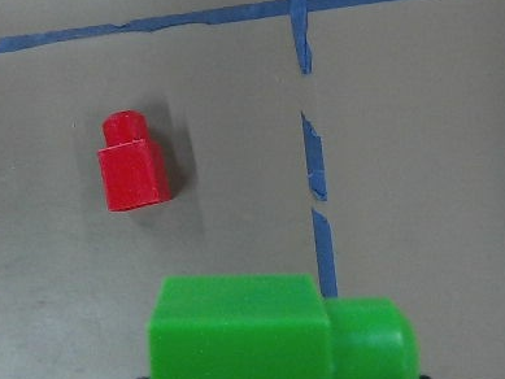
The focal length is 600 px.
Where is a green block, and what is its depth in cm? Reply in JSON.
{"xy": [257, 364], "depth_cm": 12.3}
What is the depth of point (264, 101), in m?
0.371
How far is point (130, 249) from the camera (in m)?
0.381
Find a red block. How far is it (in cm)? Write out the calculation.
Location: (131, 160)
Opposite edges: (119, 112), (140, 205)
Size in the image = √((140 - 119)² + (205 - 112)²) = 95 px
Real size ≈ 5.9 cm
Depth = focal length · real size / size in the image = 600 · 5.9 / 95 = 37.3 cm
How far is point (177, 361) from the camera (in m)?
0.123
